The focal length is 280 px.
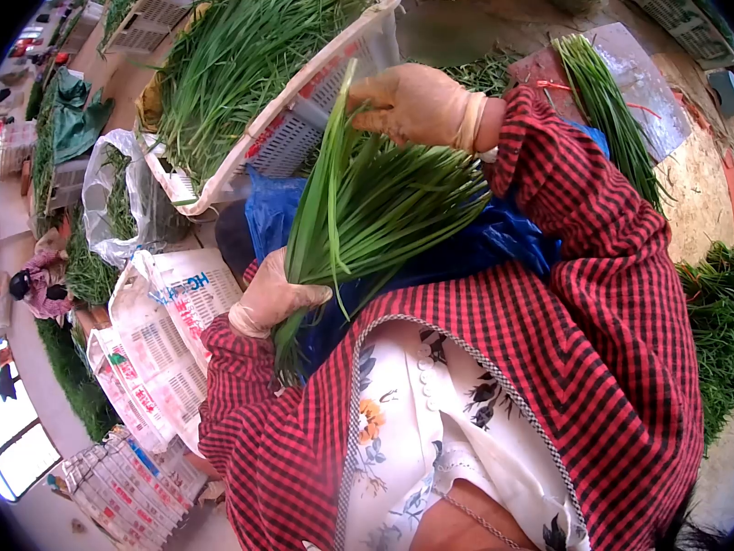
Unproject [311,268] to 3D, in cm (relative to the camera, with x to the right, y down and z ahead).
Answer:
(-6.0, -0.7, 30.0)

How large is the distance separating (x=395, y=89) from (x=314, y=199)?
0.128 meters

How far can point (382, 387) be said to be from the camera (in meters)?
0.211

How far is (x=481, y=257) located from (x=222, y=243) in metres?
0.392

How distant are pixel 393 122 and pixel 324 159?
7.4 cm

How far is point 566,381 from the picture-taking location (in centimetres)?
14.0

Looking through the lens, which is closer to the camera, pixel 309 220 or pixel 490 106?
pixel 490 106

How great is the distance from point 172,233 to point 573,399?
116.7 cm

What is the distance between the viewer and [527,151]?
17.0 centimetres

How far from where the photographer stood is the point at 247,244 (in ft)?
1.366

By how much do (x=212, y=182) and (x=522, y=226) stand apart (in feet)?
1.822

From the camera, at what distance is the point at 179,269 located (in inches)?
27.92

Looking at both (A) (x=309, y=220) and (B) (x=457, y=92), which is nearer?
(B) (x=457, y=92)

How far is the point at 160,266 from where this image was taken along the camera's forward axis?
626mm

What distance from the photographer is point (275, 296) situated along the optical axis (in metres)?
0.292

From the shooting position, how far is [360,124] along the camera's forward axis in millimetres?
243

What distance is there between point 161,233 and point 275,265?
847mm

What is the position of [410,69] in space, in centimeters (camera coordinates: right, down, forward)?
(3.4, -16.9, 18.3)

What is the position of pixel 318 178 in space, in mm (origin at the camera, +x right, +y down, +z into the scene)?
(-46, -92, 252)

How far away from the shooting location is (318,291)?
0.314 m
